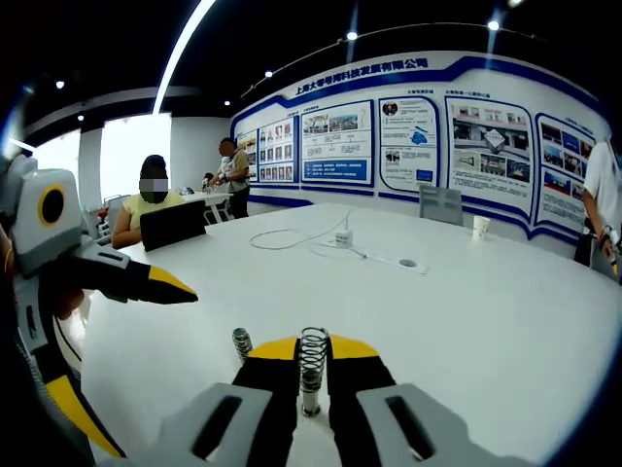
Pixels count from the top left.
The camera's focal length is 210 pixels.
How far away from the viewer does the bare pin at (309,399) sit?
0.11 m
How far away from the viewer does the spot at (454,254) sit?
0.46 m
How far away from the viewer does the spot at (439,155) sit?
1.61 m
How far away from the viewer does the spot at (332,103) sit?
2.25 m
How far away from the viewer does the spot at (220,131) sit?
4.02 m
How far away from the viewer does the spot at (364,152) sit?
2.18 m
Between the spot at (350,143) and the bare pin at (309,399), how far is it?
2.56 m
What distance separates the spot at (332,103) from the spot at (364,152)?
0.85 m
